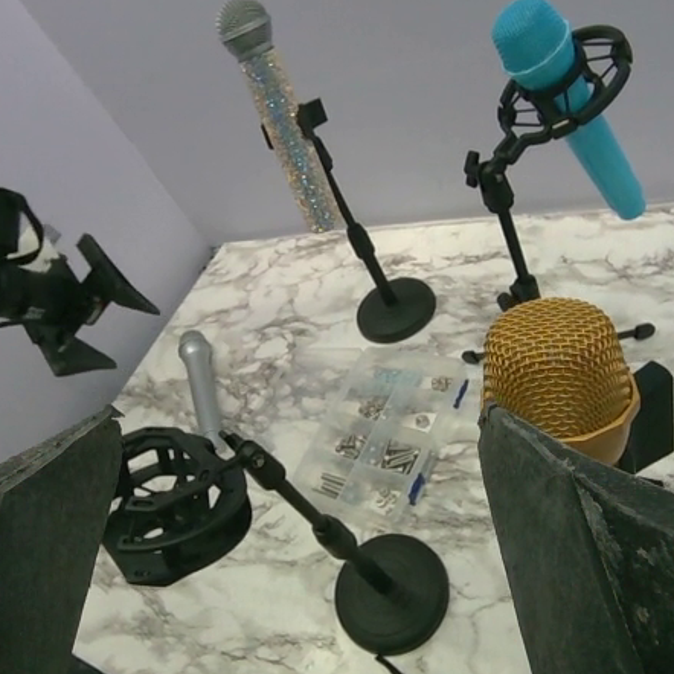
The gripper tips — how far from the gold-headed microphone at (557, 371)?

approx. 80 millimeters

